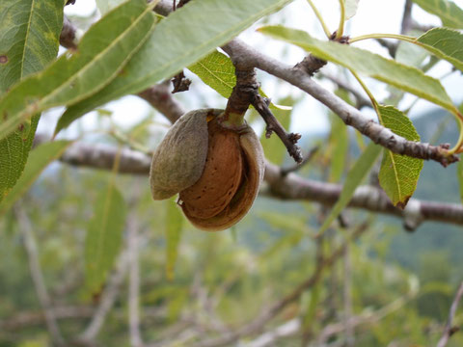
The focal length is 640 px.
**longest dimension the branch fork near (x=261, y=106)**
0.038 metres

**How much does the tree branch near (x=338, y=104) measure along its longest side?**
0.076 metres

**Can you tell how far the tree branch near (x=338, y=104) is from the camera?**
0.192 metres

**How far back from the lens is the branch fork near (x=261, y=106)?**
0.210 metres

